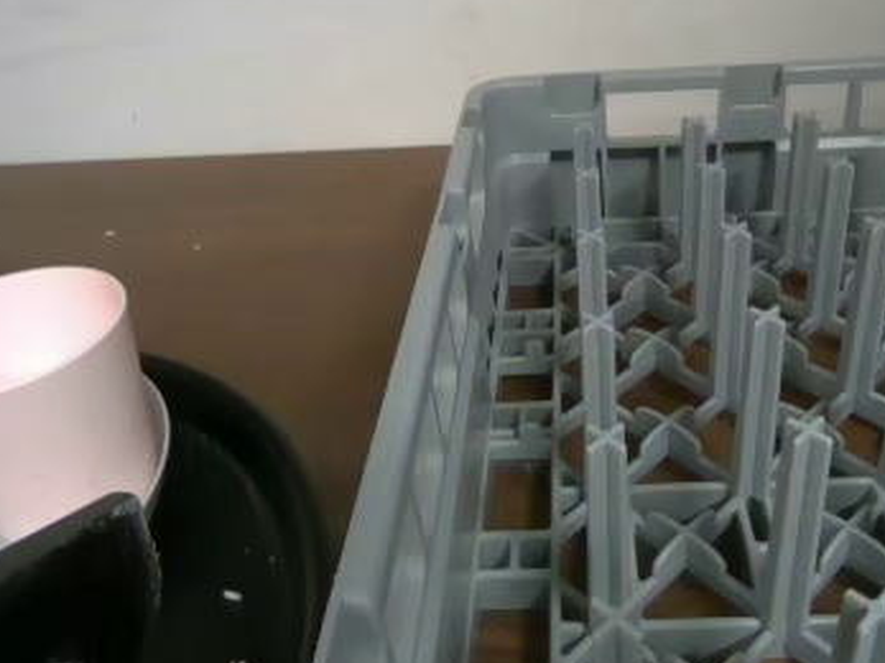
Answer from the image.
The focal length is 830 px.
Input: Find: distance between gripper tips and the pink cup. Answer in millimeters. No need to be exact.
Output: 237 millimetres
